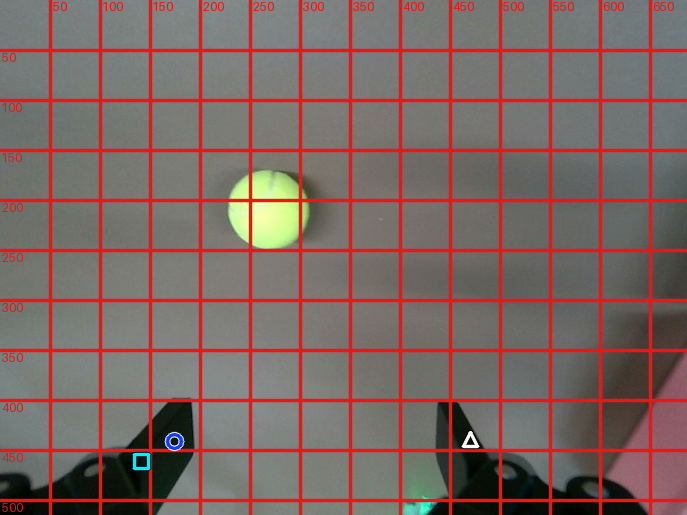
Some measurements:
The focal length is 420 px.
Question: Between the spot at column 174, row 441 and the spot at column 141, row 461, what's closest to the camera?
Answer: spot at column 141, row 461

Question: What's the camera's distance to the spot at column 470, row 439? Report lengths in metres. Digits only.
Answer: 0.120

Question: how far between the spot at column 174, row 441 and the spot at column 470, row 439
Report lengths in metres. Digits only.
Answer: 0.094

